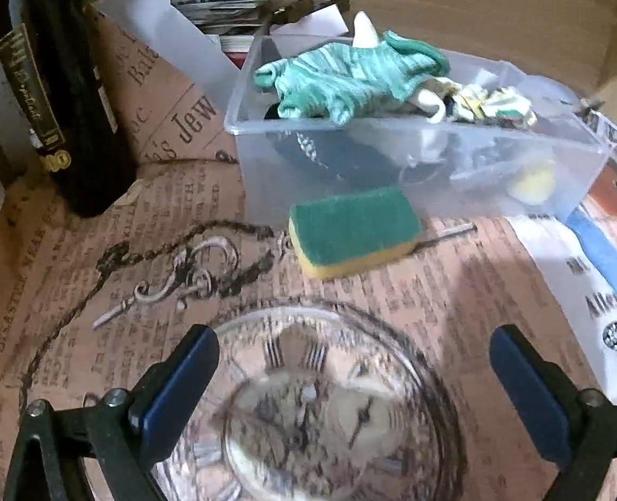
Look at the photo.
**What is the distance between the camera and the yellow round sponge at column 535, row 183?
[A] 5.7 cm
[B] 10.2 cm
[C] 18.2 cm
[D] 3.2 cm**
[C] 18.2 cm

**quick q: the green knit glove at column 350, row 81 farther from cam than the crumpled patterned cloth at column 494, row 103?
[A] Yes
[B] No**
[B] No

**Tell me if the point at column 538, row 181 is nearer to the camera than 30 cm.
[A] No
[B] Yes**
[B] Yes

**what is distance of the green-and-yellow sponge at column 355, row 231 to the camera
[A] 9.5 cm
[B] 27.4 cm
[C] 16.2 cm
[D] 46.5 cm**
[C] 16.2 cm

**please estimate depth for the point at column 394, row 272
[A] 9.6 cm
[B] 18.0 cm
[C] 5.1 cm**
[B] 18.0 cm

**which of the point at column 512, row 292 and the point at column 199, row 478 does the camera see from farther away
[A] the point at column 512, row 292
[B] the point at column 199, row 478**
[A] the point at column 512, row 292

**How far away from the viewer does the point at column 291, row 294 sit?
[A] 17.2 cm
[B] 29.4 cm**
[A] 17.2 cm

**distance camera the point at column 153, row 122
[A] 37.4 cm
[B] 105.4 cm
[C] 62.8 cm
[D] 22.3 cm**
[D] 22.3 cm

